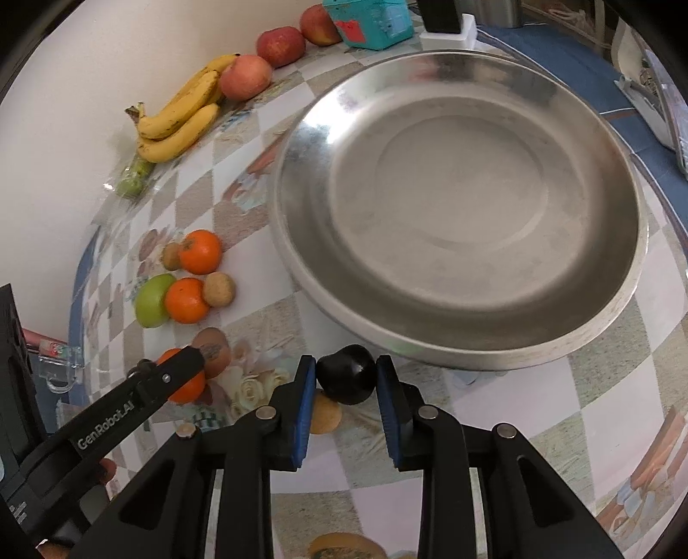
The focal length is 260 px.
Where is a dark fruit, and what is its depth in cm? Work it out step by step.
Location: (347, 373)
Edges: (322, 388), (375, 365)
Size in pixels = sqrt((375 - 322)^2 + (388 - 365)^2) = 58 px
Physical size ≈ 2.6 cm
Depth = focal length * physical size / size in pixels = 260 * 2.6 / 58 = 11.7 cm
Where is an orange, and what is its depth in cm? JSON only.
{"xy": [185, 303], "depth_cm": 16.7}
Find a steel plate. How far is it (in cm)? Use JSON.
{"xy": [455, 206], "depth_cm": 13.7}
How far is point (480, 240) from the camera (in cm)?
12.7
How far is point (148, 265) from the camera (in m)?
0.254
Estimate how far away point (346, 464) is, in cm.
12.4
